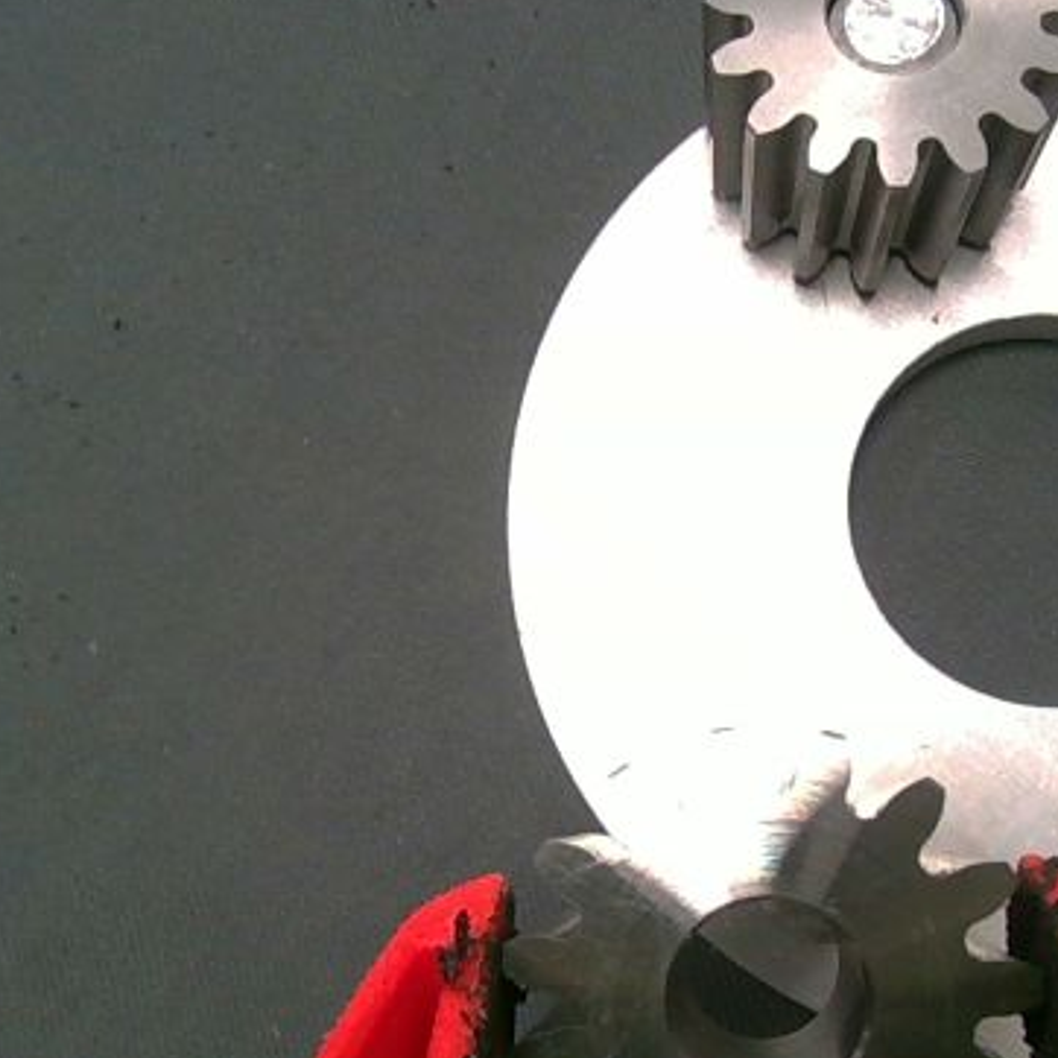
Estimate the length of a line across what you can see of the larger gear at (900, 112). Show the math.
Physical size ≈ 3.9 cm
Edge pixels: (708, 112), (1056, 112)
Size in pixels = 1056 - 708 = 348 px
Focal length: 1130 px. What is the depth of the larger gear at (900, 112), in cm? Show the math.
Distance from the camera = focal length * physical size / size in pixels = 1130 * 3.9 / 348 = 12.7 cm
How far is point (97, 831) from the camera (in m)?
0.15
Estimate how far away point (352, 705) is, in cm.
14.8
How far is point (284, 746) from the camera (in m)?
0.15
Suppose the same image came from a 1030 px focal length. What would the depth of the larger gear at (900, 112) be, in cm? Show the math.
Distance from the camera = focal length * physical size / size in pixels = 1030 * 3.9 / 348 = 11.5 cm
